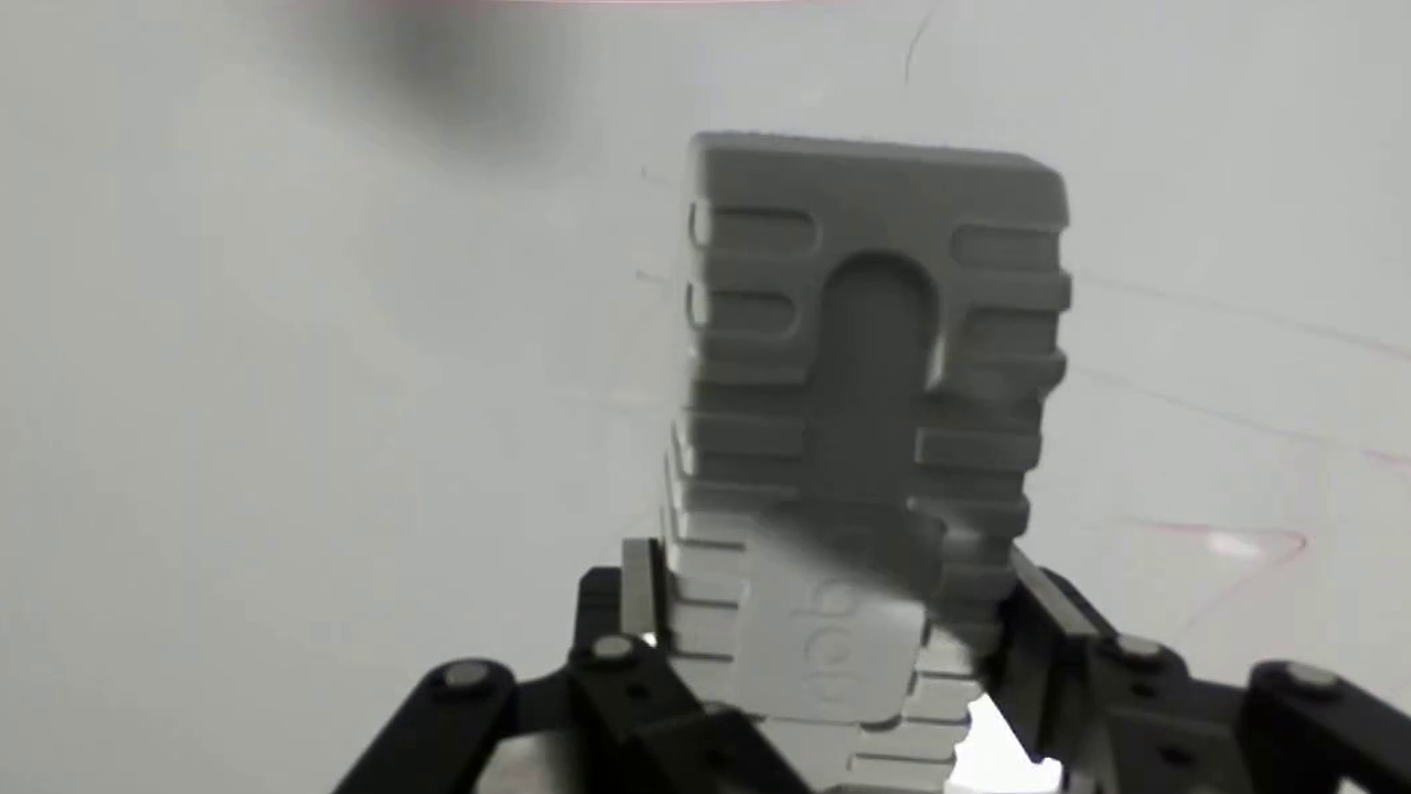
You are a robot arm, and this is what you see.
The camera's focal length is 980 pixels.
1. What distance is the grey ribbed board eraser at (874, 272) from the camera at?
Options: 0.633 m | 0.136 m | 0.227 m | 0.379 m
0.136 m
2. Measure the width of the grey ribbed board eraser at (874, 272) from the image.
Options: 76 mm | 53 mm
53 mm
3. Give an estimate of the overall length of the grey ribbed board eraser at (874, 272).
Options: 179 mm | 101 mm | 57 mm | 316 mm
101 mm
